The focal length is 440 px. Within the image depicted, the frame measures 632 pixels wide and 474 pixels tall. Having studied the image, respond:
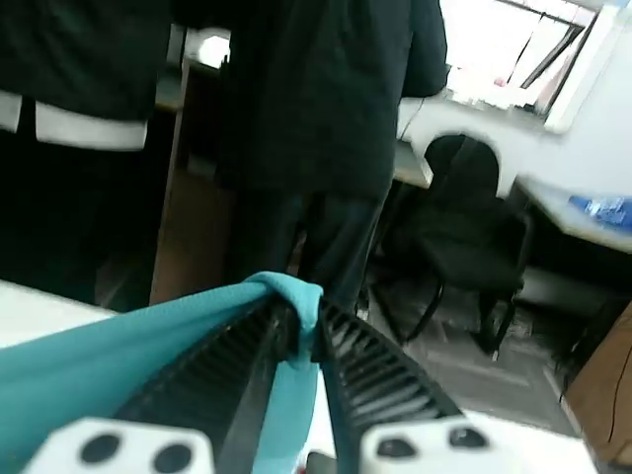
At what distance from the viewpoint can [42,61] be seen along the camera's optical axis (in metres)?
0.715

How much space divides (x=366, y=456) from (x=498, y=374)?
6.460 feet

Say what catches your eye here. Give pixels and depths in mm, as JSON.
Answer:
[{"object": "black office chair", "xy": [464, 257], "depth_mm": 1869}]

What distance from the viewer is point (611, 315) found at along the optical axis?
6.252 ft

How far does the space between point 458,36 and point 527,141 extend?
1.985 feet

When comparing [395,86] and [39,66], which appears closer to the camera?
[39,66]

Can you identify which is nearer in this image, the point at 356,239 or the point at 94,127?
the point at 94,127

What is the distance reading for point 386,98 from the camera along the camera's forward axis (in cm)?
91.5

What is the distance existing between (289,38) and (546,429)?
1.598 meters

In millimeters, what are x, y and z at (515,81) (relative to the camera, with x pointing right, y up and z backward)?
(880, 724, -2077)

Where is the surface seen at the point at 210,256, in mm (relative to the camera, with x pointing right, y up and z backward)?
(-378, -62, -1454)

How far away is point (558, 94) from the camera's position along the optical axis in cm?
209.9

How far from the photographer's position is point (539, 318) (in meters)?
2.230

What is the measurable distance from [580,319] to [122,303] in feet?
6.874

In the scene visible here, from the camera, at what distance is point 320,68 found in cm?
84.8

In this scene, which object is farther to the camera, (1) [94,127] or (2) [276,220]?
(2) [276,220]

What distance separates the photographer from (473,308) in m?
2.225

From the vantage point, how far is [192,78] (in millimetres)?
1141
